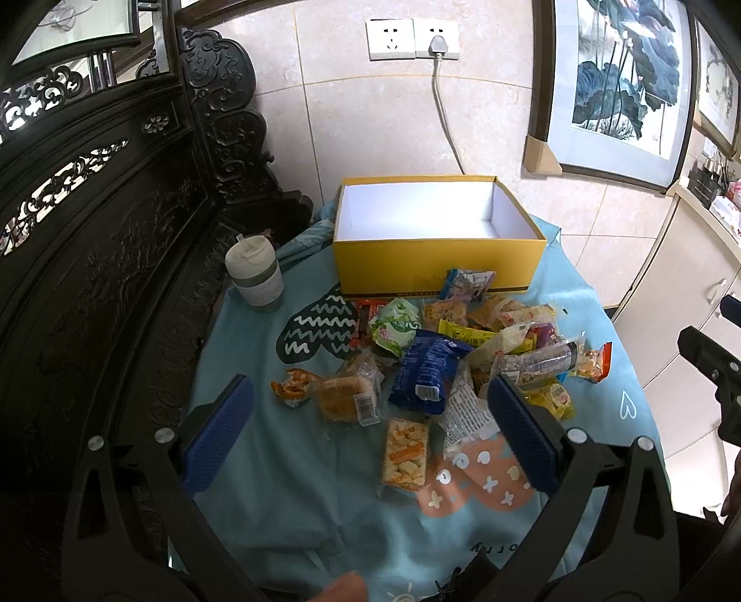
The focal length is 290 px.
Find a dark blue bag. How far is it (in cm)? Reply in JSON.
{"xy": [426, 370], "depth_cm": 30.6}
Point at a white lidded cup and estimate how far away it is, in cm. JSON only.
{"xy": [254, 273], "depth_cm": 39.8}
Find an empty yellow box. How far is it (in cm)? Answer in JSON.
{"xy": [435, 264], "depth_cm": 40.8}
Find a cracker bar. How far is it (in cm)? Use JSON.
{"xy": [405, 452], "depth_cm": 27.5}
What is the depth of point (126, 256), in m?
0.266
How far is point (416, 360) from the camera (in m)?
0.330
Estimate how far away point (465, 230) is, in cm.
58.3
